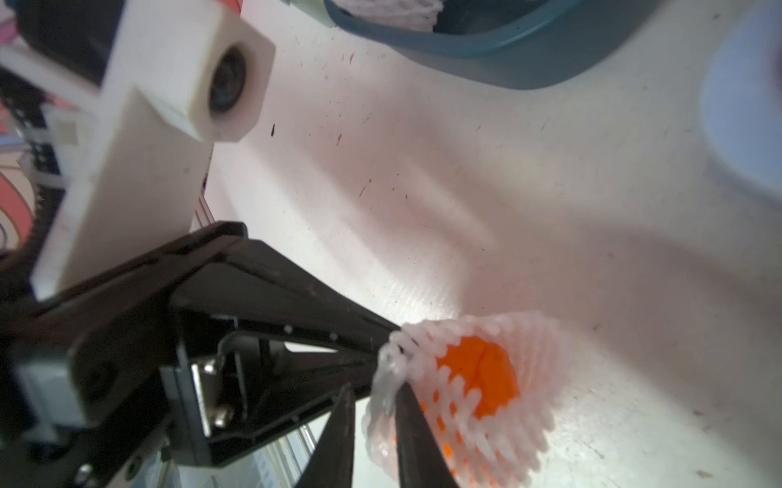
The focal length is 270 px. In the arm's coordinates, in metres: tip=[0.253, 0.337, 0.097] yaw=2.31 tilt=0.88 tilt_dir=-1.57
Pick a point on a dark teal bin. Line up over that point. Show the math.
Dark teal bin: pixel (533, 51)
Spot straight below the gripper: (379, 399)
Offset right in the picture ≈ 0.045 m
Offset up in the picture ≈ 0.115 m
Picture right, in the arm's axes = (cos(yaw), sin(yaw)) = (cos(2.31), sin(2.31)) = (-0.674, 0.739)
Picture up, in the arm's axes = (-sin(yaw), cos(yaw)) = (-0.739, -0.674)
Move = offset right × picture right + offset up × picture up = 0.045 × (-0.674, 0.739) + 0.115 × (-0.739, -0.674) = (-0.115, -0.044) m
New position = tip + move = (0.253, 0.337) + (-0.115, -0.044) = (0.138, 0.293) m
Distance to move = √((-0.115)² + (-0.044)²) = 0.123 m
Already lined up (within 0.02 m)? 0.123 ≥ 0.02, so no
